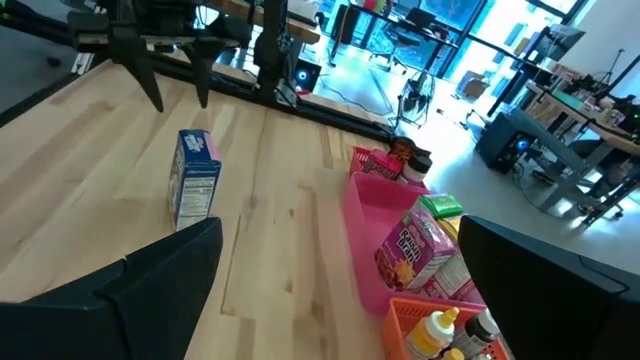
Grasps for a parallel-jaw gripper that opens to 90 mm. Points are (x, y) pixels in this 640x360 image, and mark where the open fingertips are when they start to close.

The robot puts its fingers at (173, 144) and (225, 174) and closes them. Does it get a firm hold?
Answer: Yes

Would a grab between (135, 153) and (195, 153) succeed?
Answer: No

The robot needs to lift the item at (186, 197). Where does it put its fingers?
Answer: [[157, 159], [231, 165]]

